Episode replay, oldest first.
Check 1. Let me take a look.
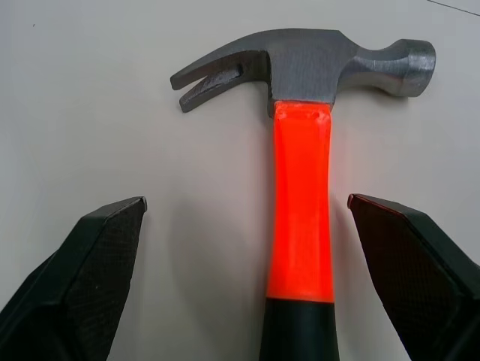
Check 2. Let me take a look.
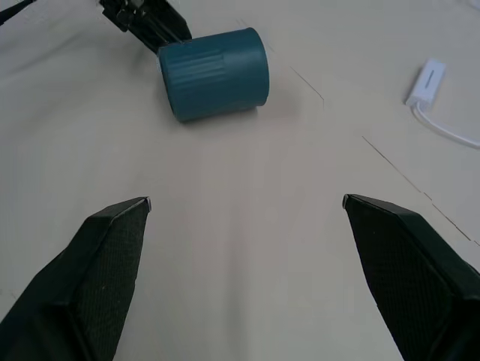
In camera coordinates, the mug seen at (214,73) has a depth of 262 millimetres.
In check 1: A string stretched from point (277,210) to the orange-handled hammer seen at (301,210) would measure 8 millimetres.
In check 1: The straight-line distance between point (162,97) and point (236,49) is 38 millimetres.
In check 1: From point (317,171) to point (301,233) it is 21 millimetres.
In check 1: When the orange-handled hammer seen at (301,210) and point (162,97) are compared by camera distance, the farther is point (162,97).
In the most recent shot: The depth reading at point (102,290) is 65 millimetres.
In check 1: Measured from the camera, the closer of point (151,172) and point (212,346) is point (212,346).
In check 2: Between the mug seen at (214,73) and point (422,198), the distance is 216 millimetres.
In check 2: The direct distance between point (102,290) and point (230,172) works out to 210 millimetres.
